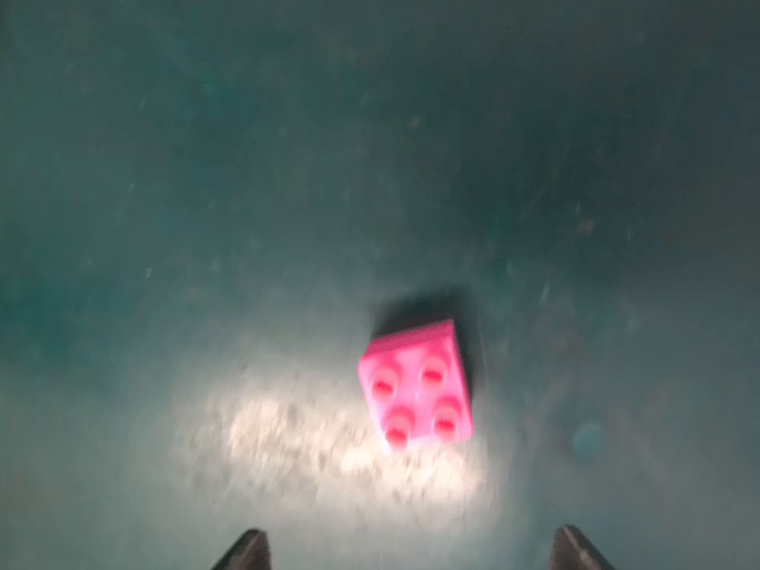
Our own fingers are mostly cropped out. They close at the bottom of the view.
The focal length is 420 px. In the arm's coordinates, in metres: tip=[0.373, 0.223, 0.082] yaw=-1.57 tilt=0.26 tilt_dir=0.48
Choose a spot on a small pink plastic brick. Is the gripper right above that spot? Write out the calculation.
Small pink plastic brick: at (417, 384)
Where the gripper would land: (414, 449)
Gap right in the picture ≈ 0.001 m
Gap up in the picture ≈ 0.022 m
Picture right, in the arm's axes = (cos(yaw), sin(yaw)) = (cos(-1.57), sin(-1.57)) = (0.001, -1.000)
Picture up, in the arm's axes = (-sin(yaw), cos(yaw)) = (1.000, 0.001)
Move = gap right × picture right + gap up × picture up = 0.001 × (0.001, -1.000) + 0.022 × (1.000, 0.001) = (0.022, -0.001) m
Goal = tip + move = (0.373, 0.223) + (0.022, -0.001) = (0.395, 0.222) m
Distance to move = √(0.022² + (-0.001)²) = 0.022 m
Lined up (within 0.02 m)? 0.022 ≥ 0.02, so no
